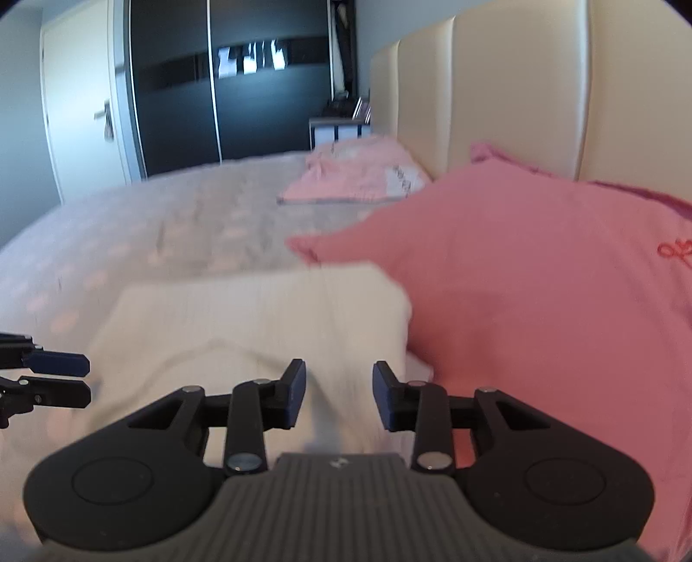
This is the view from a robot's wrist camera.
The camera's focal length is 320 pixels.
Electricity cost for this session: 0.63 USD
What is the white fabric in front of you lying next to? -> The white fabric is next to a large pink pillow.
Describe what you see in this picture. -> My black gripper is over a bed with a piece of white fabric and pink pillows on it, with a padded cream headboard on the right and a dark wardrobe and white door in the background.
Which of the point at (597, 365) and the point at (260, 311) is the camera farther from? -> Looks like the point at (260, 311).
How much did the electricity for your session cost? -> The electricity for this session cost 0.63 USD.
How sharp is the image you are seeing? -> Rather soft and slightly blurry.
quick check: the dark sliding wardrobe at (234, 87) or the point at (337, 130) closer to cam? -> The point at (337, 130).
Report the point-to-point distance between the point at (574, 285) and the point at (263, 92). -> They're about 8.2 ft apart.
